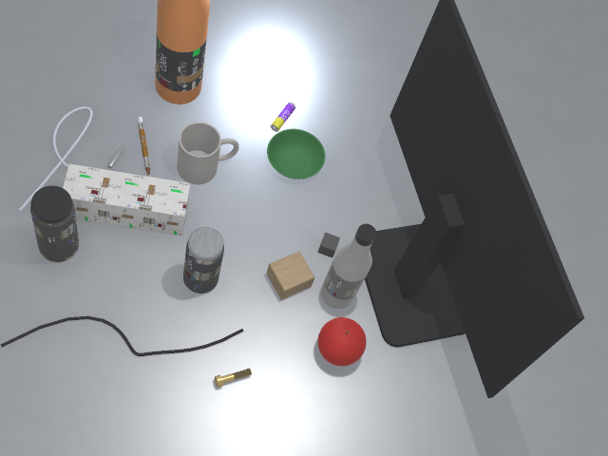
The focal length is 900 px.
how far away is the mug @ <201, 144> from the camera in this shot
1.64 metres
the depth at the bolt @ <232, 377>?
1.45 metres
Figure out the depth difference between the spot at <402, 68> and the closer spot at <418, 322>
0.27 metres
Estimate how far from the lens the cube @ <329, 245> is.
1.58 metres
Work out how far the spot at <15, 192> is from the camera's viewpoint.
1.56 metres
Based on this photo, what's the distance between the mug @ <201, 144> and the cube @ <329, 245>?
0.30 metres
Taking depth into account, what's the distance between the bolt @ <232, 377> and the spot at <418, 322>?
0.34 metres
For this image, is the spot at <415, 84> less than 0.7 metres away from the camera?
no
